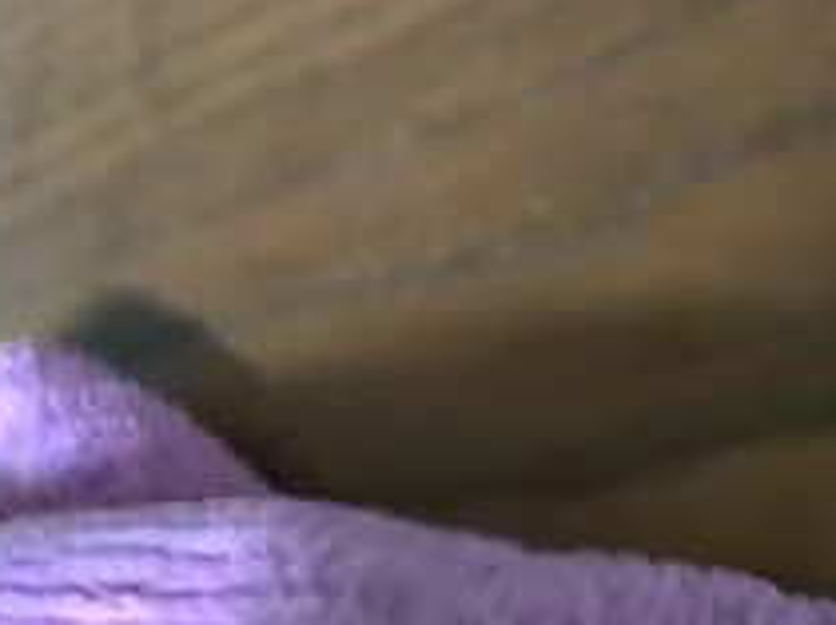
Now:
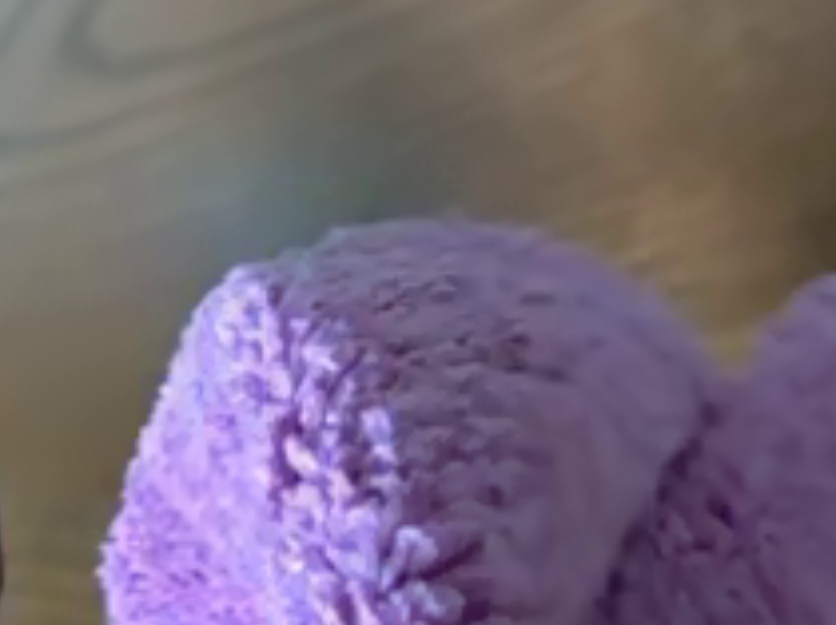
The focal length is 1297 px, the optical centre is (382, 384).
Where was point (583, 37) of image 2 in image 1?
out of view
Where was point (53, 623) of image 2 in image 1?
out of view
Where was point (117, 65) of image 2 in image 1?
out of view
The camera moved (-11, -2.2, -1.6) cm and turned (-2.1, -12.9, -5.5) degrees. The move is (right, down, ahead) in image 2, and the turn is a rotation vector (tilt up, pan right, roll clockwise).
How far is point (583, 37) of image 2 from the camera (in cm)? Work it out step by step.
Same point in image 1: out of view, so can't triangulate
Depth by eye ≈ 28.0 cm
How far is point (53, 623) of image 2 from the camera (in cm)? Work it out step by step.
Same point in image 1: out of view, so can't triangulate
Depth by eye ≈ 38.7 cm
